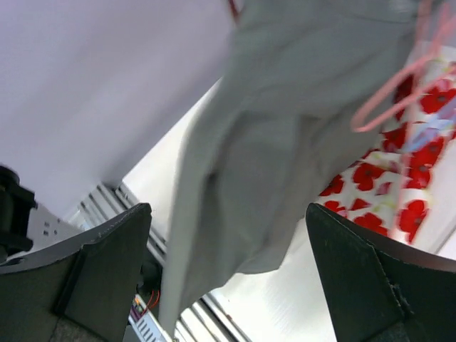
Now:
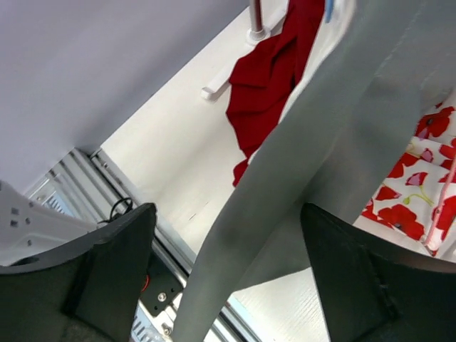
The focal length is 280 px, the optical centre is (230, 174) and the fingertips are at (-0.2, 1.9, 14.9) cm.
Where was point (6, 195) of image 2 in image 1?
[41, 212]
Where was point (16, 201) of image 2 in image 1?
[48, 217]
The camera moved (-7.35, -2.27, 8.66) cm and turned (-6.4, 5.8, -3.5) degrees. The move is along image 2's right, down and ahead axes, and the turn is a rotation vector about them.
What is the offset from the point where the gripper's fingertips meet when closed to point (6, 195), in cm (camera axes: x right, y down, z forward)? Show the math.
Match in image 1: (41, 212)
Lens distortion: small
Corrected for the turn = (41, 212) rotated by (6.4, -5.8, 3.5) degrees = (-3, 169)
Parallax in y = 169 - 195 = -26 px
Pixels from centre = 169 - 174 = -5 px
Depth = (focal length × move down - pixels from centre × move ahead) / parallax = (280 × (-2.27) - (-5) × 8.66) / (-26) = (-635.6 - (-43.3)) / (-26) = -592.3 / (-26) = 22.8 cm
Right of the camera ≈ -18.5 cm
Down from the camera ≈ 1.8 cm
Offset = (right, down, depth) - fingertips = (-18.5, 1.8, 22.8) - (-0.2, 1.9, 14.9) = (-18.3, -0.1, 7.9) cm
Between the fingers? no
